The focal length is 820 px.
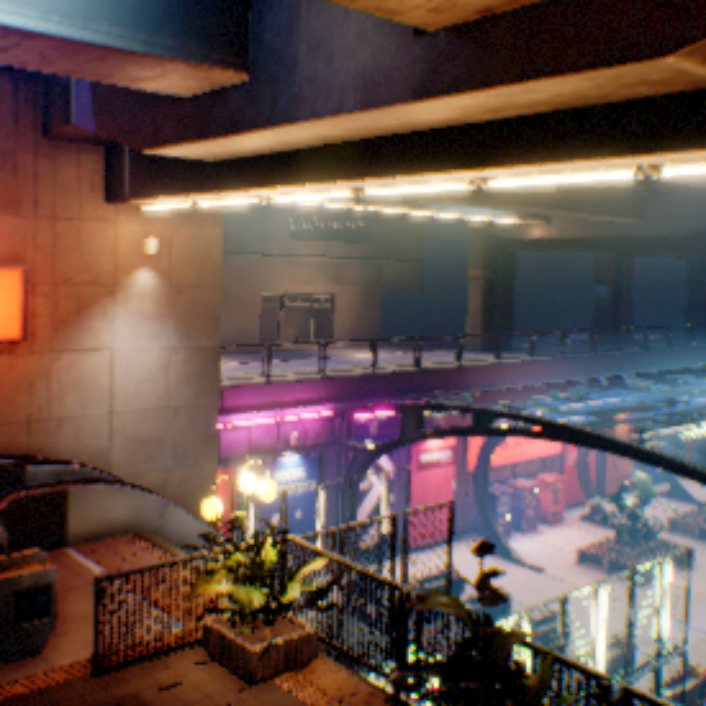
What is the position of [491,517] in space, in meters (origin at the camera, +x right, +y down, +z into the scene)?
(5.33, 6.37, 33.41)

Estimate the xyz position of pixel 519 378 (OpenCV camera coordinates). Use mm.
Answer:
(7207, 1013, 36975)

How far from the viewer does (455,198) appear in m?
31.9

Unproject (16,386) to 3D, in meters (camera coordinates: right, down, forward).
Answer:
(-7.35, 0.69, 17.44)

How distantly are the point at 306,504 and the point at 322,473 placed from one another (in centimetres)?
124

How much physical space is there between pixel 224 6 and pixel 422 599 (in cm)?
836

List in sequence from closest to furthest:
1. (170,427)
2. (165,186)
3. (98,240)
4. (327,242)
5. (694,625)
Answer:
(165,186) < (98,240) < (170,427) < (694,625) < (327,242)

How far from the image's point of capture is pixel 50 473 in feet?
51.4

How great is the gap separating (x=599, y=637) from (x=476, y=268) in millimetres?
34175

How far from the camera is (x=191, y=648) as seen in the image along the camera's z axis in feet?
34.9

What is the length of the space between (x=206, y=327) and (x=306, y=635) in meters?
11.6

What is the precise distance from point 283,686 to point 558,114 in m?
7.42

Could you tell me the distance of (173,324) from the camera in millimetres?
19926

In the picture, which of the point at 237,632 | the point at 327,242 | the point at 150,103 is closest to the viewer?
the point at 237,632

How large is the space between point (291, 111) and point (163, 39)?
1.98 m

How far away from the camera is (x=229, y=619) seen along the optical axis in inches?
415

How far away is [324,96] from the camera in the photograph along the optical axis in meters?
10.4

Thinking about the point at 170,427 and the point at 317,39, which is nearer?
the point at 317,39

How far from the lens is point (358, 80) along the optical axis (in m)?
9.98

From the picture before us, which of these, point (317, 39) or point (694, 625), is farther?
point (694, 625)

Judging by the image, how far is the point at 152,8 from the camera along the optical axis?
10505 millimetres

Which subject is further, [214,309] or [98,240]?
[214,309]

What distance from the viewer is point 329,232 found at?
184 ft
